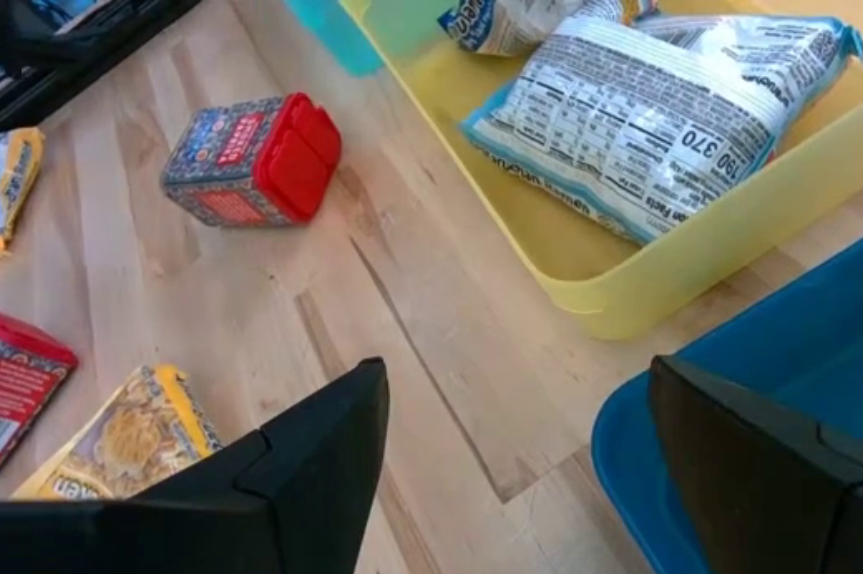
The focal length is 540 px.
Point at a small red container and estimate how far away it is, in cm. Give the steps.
Pixel: (253, 163)
Opposite edges: (161, 181), (339, 151)
Span in the image = √((339 − 161)² + (181 − 151)²) = 181 px
Physical span ≈ 10.3 cm
Distance from the camera = focal length × physical span / span in the image = 540 × 10.3 / 181 = 30.7 cm
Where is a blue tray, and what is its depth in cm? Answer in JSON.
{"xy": [832, 345], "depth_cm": 17.7}
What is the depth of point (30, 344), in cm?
30.9
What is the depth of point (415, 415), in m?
0.234
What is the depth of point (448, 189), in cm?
28.8
